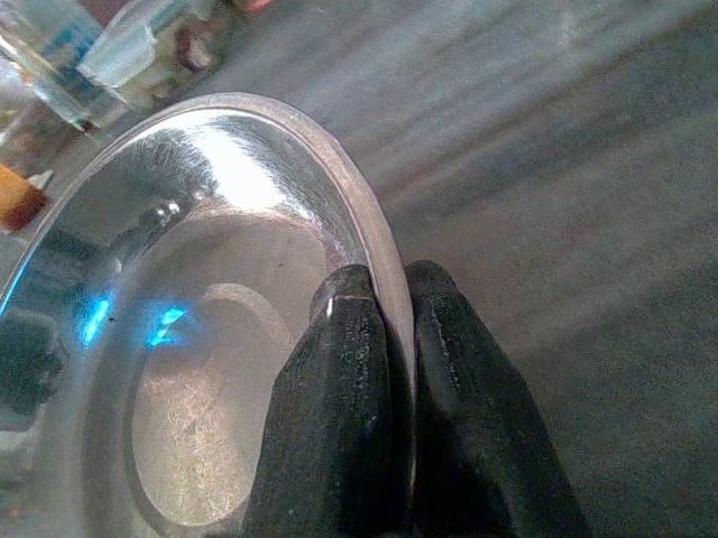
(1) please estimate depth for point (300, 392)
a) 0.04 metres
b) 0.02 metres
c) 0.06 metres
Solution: c) 0.06 metres
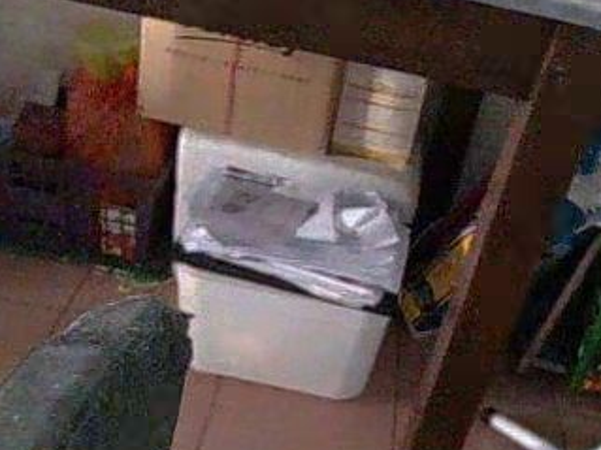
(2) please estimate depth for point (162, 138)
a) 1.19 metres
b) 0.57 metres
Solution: a) 1.19 metres
